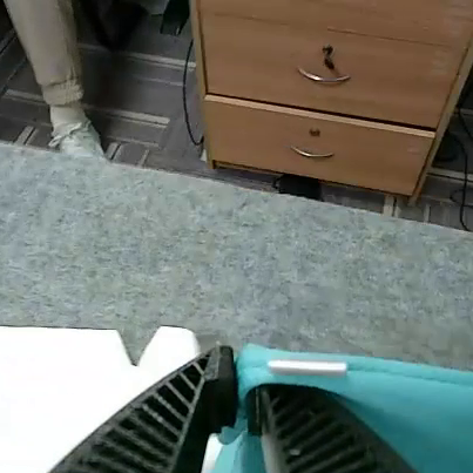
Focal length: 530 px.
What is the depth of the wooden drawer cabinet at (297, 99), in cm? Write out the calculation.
Actual span ≈ 54.3 cm
Opposite edges: (201, 99), (458, 99)
Span in the image = 458 - 201 = 257 px
Depth = focal length · actual span / span in the image = 530 · 54.3 / 257 = 112.0 cm
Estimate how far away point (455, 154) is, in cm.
144.6
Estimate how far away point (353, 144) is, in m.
1.210
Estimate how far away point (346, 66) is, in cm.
105.6
